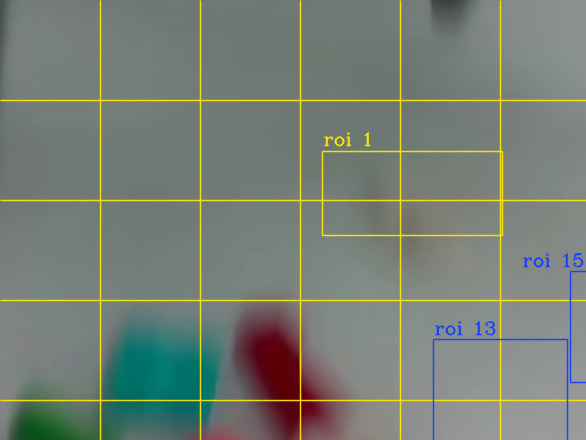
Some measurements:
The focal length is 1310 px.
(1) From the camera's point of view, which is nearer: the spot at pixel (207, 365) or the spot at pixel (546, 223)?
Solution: The spot at pixel (207, 365), I think.
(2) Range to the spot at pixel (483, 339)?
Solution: I'd say 41.6 centimeters.
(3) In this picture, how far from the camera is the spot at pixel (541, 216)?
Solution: Estimated at 45.6 centimeters.
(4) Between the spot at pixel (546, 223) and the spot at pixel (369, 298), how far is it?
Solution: About 7.4 centimeters apart.
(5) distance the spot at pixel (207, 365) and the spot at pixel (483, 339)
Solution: 8.8 centimeters
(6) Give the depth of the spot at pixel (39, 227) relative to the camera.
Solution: 41.4 centimeters.
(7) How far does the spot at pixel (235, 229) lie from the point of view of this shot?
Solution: About 42.8 centimeters.
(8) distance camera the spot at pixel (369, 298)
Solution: I'd say 41.9 centimeters.
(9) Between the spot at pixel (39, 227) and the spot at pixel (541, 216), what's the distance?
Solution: Just about 16.9 centimeters.
